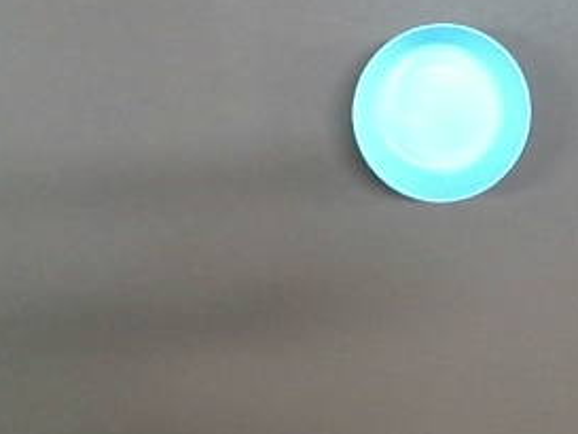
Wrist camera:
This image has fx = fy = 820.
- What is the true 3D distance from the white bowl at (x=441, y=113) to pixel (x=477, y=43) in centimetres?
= 5.7
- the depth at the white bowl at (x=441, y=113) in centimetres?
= 58.3
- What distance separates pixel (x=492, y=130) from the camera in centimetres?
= 57.7
